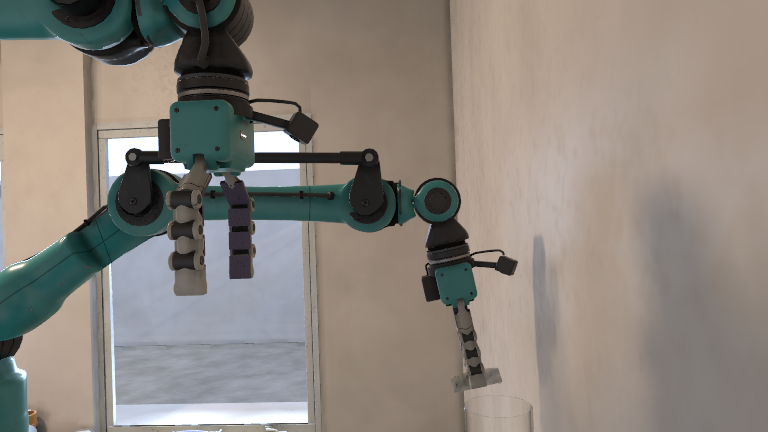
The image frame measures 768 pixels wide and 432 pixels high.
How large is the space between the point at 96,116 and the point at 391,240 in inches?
54.64

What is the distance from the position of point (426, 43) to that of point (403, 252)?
882 millimetres

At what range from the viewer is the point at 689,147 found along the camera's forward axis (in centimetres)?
35.1

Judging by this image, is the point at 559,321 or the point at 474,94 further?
the point at 474,94

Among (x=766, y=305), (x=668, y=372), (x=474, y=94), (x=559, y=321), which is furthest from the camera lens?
(x=474, y=94)

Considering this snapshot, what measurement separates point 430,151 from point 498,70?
1.205 metres

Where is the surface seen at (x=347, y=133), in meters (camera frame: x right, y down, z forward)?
(-0.154, -0.348, 2.323)

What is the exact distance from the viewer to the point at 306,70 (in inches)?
91.93

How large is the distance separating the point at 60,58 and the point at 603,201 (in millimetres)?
2503

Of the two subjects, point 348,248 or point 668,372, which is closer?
point 668,372

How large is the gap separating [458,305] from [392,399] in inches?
65.43

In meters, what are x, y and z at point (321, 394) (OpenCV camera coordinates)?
(-0.264, 0.753, 2.319)

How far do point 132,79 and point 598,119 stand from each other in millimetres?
2316

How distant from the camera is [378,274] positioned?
90.94 inches

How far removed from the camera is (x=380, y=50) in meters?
2.318

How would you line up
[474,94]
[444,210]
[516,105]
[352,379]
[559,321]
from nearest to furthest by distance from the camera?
[559,321]
[444,210]
[516,105]
[474,94]
[352,379]

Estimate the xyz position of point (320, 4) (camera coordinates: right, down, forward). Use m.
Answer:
(-0.269, -0.897, 2.334)

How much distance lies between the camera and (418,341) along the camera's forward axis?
7.539ft

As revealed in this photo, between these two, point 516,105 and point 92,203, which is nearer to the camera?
point 516,105

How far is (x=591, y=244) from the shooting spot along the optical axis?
554 millimetres

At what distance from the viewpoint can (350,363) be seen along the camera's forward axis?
2.313 meters

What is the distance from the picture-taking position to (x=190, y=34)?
18.74 inches

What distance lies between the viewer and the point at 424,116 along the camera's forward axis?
2305 millimetres
